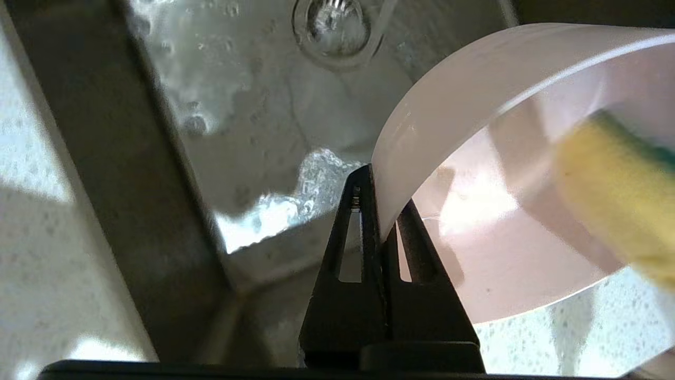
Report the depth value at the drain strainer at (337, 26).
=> Close to 443mm.
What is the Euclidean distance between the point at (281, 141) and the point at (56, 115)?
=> Straight line: 249mm.
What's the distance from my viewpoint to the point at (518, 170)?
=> It's roughly 177mm from the lens.
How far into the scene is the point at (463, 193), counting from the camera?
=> The camera is 182mm from the point at (463, 193).
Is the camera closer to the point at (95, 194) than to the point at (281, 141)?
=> Yes
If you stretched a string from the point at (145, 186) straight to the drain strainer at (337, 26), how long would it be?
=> Approximately 309mm.
